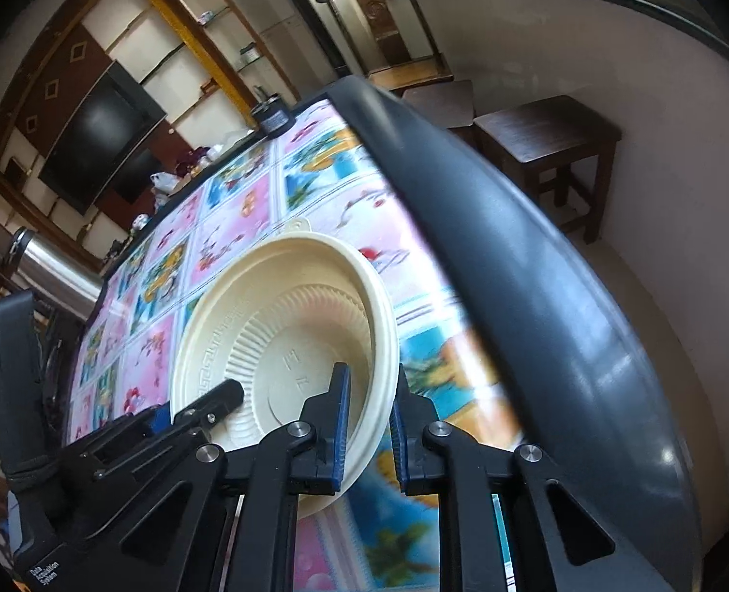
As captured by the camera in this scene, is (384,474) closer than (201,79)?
Yes

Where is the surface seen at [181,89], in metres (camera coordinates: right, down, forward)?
(-1.332, -1.517, 1.473)

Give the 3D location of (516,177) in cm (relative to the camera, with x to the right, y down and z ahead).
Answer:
(37.7, -29.7, 63.3)

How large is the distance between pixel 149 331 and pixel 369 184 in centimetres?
31.1

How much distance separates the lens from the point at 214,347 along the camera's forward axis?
17.3cm

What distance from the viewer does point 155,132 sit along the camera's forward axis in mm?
1611

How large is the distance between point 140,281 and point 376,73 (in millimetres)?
1355

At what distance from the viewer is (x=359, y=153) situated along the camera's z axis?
0.275 meters

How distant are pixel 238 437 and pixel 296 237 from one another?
12.0 centimetres

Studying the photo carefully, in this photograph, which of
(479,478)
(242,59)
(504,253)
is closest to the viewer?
(479,478)

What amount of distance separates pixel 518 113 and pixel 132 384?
101.8 cm

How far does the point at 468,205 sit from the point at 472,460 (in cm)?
16.5

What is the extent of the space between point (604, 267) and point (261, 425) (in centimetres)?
106.7

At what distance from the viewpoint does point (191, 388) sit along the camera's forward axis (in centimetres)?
15.4

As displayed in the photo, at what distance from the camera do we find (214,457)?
63 mm

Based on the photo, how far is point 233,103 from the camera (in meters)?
1.700

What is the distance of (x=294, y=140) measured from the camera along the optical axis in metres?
0.376

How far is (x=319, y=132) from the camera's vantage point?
347 millimetres

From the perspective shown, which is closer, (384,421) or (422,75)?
(384,421)

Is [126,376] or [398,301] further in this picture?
[126,376]

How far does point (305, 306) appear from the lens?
0.573 ft

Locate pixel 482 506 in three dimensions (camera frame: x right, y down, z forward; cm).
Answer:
(2.5, 4.5, 4.8)

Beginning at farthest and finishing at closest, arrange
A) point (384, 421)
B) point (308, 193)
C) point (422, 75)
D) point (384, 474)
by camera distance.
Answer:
point (422, 75) → point (308, 193) → point (384, 474) → point (384, 421)
